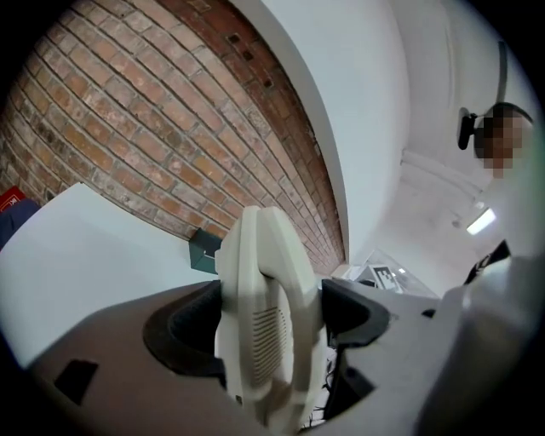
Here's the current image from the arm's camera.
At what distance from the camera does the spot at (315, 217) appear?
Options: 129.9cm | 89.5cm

89.5cm

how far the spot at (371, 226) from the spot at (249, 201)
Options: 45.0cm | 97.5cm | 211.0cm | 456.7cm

211.0cm

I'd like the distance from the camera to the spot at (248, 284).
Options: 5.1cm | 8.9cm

8.9cm

